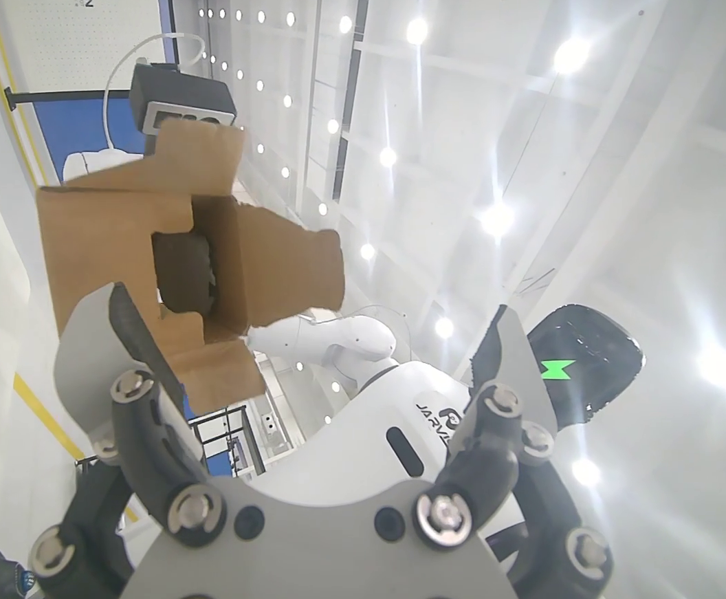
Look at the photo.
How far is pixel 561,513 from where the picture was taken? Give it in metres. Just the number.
0.075
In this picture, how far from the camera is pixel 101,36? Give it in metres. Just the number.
1.836
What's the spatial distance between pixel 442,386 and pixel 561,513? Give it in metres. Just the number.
0.469
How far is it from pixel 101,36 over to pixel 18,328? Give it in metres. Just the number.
2.612
